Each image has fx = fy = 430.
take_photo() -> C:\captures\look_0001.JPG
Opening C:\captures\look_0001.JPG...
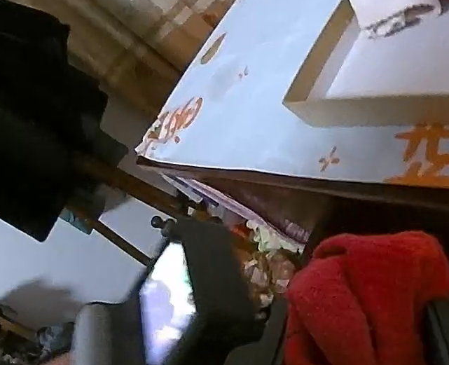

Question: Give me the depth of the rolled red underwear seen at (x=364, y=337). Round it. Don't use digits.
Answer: Nine centimetres.

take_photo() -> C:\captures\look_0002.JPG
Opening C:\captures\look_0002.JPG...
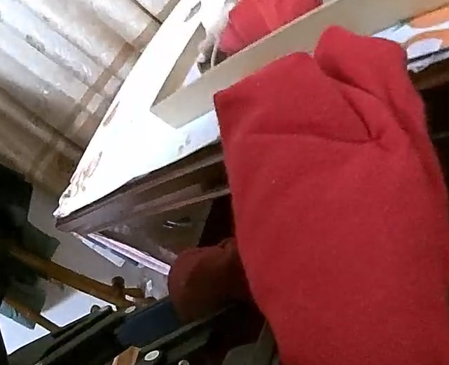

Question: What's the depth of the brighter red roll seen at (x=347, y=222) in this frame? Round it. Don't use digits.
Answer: Nine centimetres.

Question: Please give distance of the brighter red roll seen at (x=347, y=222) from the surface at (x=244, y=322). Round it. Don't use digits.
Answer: Twelve centimetres.

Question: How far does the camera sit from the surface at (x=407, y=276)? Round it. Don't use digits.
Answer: Eight centimetres.

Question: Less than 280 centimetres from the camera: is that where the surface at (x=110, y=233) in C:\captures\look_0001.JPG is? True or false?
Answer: True.

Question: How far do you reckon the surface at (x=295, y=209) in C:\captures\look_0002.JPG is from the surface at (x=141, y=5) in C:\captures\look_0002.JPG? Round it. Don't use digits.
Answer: One hundred centimetres.

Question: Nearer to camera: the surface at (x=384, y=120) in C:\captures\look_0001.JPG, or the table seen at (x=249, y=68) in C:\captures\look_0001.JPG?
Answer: The surface at (x=384, y=120) in C:\captures\look_0001.JPG.

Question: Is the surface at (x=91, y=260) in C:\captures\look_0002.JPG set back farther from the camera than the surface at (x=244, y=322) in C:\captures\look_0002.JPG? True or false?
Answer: True.

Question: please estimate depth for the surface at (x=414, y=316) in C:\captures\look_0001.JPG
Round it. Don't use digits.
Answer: Ten centimetres.

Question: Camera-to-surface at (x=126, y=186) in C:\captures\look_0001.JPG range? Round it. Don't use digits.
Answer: One hundred fifty-three centimetres.

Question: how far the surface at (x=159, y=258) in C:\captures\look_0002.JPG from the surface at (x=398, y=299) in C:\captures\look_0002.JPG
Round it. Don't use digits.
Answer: Seventy-three centimetres.

